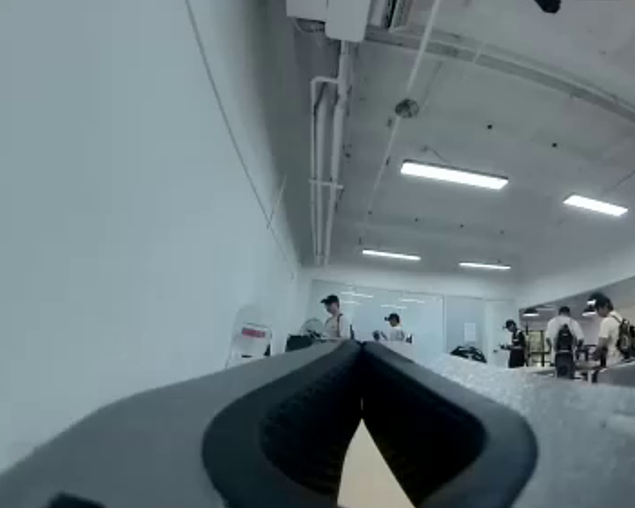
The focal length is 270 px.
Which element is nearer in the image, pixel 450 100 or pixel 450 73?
pixel 450 73

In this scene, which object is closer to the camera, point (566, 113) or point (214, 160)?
point (214, 160)

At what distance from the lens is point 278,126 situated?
2.430 meters

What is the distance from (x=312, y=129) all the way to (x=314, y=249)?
3.312 meters

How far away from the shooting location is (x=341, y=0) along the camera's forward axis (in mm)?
1157

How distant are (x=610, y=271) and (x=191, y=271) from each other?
21.818 feet

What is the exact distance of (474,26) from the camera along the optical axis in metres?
1.474

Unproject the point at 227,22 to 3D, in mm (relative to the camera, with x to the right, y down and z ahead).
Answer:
(-495, -1128, 1064)

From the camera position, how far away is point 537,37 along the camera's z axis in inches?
53.05

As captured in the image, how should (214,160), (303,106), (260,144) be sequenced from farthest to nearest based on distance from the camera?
(303,106) → (260,144) → (214,160)

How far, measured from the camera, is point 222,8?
0.963m

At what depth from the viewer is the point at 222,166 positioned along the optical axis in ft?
4.903

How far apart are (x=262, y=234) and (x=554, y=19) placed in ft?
10.605

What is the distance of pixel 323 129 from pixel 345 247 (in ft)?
13.275

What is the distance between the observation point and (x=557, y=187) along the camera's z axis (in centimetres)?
347.6

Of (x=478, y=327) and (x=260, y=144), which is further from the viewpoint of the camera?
(x=478, y=327)

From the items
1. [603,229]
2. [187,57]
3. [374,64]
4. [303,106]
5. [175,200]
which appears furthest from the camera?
[603,229]

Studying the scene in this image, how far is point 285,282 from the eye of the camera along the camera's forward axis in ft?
14.975

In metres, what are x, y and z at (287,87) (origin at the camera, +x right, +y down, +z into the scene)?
(-0.316, -1.526, 2.259)

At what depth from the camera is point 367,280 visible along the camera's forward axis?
229.58 inches

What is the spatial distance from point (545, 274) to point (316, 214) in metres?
5.264

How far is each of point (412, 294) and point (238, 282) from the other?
4391mm

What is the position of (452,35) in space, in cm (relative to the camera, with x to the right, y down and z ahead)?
(105.8, -175.3, 159.7)
